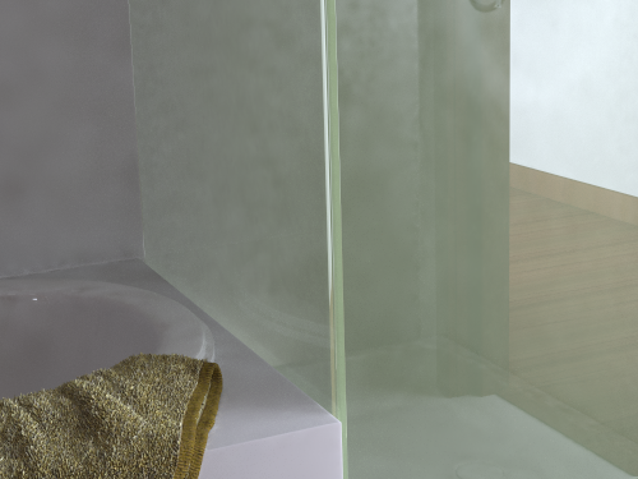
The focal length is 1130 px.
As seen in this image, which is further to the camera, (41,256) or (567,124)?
(41,256)

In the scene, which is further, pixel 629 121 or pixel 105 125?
pixel 105 125

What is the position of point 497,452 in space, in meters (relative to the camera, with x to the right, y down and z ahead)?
(0.30, 0.36, 1.96)

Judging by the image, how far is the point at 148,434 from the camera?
5.35 feet

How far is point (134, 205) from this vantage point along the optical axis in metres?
2.62

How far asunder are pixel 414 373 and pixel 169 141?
2.67 feet

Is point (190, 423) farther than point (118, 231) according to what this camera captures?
No

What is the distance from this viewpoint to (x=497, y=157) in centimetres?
183

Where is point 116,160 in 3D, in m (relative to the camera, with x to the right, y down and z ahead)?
(-0.46, -0.18, 2.57)

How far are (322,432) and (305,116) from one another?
0.48 m

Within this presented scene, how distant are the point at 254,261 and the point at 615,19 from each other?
0.73 metres

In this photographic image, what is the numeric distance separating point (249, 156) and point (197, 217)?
0.34 metres

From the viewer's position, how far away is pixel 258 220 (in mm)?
1965

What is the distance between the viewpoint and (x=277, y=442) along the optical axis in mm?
1697

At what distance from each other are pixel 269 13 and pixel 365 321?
512 millimetres

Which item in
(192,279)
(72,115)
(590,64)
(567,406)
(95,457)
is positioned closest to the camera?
(95,457)

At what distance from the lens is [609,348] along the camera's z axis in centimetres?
202

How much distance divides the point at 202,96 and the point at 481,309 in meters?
0.67

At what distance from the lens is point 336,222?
5.54 ft

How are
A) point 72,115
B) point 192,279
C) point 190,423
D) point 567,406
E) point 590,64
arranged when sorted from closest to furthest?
point 190,423 → point 590,64 → point 567,406 → point 192,279 → point 72,115

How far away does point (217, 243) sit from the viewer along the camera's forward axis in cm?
217

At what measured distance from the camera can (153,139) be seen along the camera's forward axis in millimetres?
2462

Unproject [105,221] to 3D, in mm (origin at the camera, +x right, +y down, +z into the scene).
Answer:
(-494, -41, 2596)
